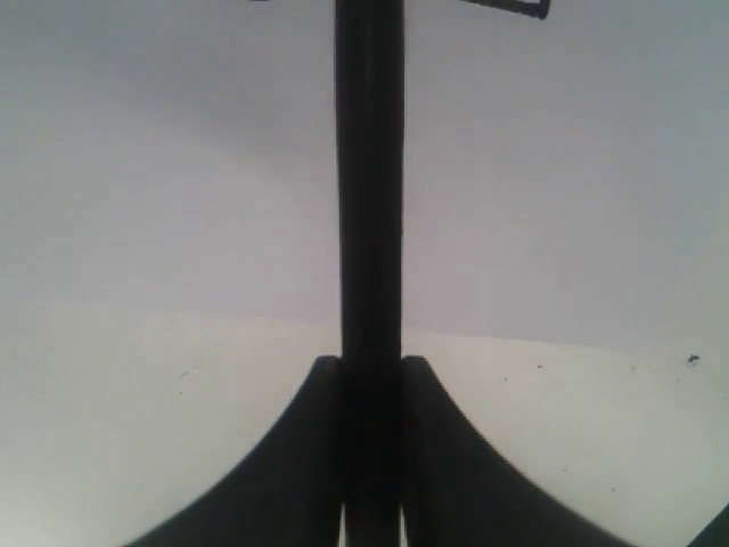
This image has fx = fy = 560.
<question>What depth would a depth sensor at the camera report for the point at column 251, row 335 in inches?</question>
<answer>6.8</answer>
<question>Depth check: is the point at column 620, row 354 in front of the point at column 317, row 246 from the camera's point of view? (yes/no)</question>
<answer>no</answer>
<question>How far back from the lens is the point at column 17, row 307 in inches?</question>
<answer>6.2</answer>
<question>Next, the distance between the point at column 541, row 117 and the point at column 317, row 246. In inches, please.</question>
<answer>2.9</answer>
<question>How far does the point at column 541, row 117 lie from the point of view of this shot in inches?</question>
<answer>6.2</answer>
